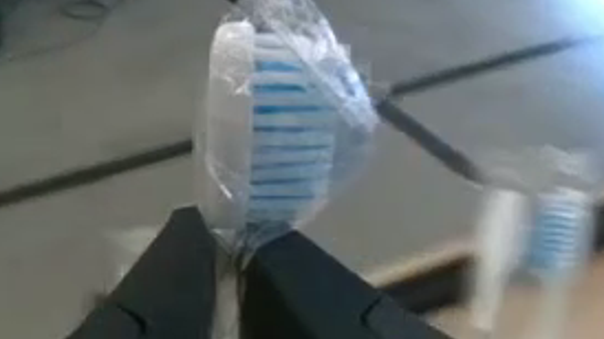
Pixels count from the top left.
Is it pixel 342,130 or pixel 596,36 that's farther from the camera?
pixel 596,36

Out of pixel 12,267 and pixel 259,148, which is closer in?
pixel 259,148

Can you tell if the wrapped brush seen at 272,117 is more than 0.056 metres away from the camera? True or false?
true

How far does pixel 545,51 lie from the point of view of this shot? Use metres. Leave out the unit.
2.82

